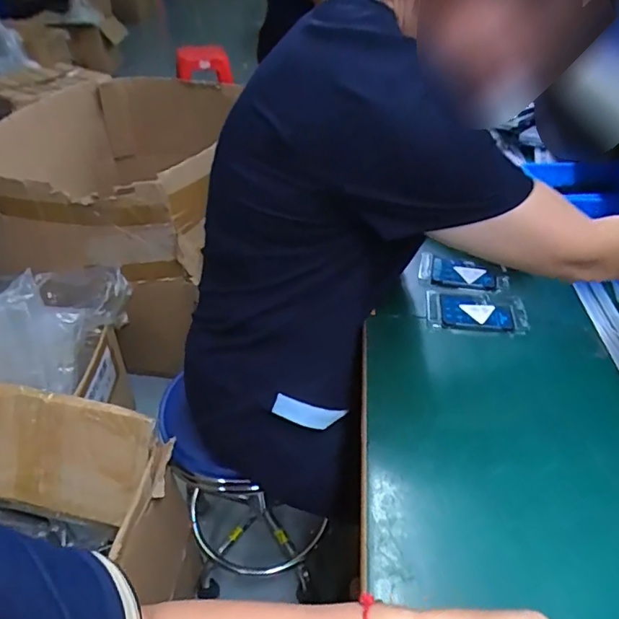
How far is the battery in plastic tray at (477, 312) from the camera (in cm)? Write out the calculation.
Edges: (426, 310), (527, 315)
Real size ≈ 13.6 cm
Size in the image = sqrt((527 - 426)^2 + (315 - 310)^2) = 101 px
Focal length ≈ 510 px
Depth = focal length * real size / size in the image = 510 * 13.6 / 101 = 68.7 cm
